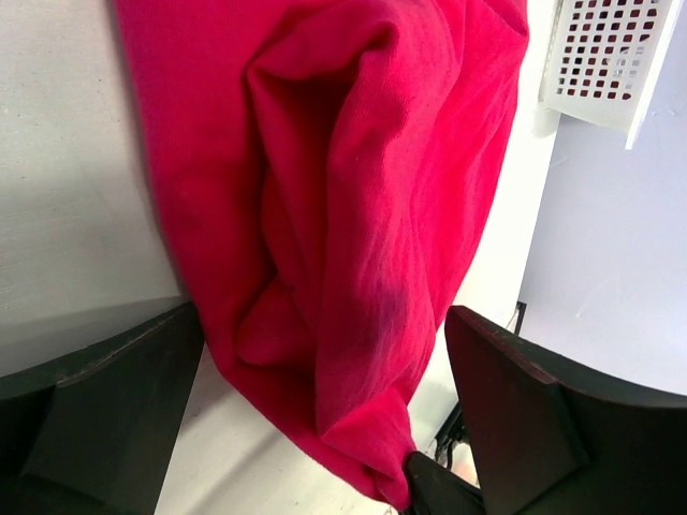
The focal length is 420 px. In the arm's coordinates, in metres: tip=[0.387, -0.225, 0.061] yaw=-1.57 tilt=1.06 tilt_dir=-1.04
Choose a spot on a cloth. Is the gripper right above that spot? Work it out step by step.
Cloth: pixel (325, 134)
Spot straight below the gripper: (323, 312)
Gap right in the picture: about -0.001 m
Gap up in the picture: about 0.062 m
Picture right, in the arm's axes = (cos(yaw), sin(yaw)) = (cos(-1.57), sin(-1.57)) = (0.001, -1.000)
Picture up, in the arm's axes = (-sin(yaw), cos(yaw)) = (1.000, 0.001)
Move = gap right * picture right + gap up * picture up = -0.001 * (0.001, -1.000) + 0.062 * (1.000, 0.001) = (0.062, 0.001) m
New position = tip + move = (0.387, -0.225) + (0.062, 0.001) = (0.449, -0.224) m
Distance to move = sqrt(0.062^2 + 0.001^2) = 0.062 m
Lined up (within 0.02 m)? 0.062 >= 0.02, so no
